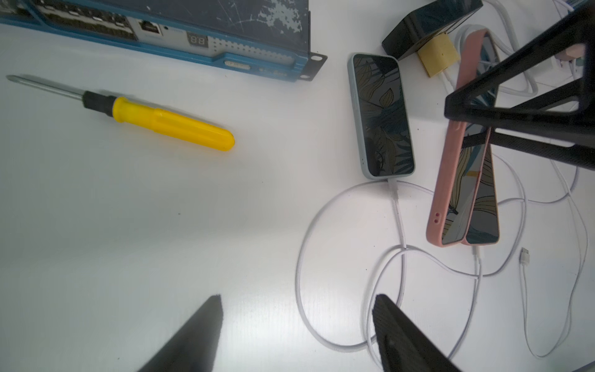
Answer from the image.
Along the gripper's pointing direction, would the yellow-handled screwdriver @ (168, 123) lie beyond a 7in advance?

nope

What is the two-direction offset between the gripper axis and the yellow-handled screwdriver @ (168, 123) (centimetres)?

10.7cm left, 5.2cm up

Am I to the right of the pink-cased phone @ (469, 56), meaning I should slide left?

nope

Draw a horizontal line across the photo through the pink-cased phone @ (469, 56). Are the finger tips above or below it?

below

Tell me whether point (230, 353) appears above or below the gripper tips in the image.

below

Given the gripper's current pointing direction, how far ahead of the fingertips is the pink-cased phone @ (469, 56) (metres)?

around 0.104m

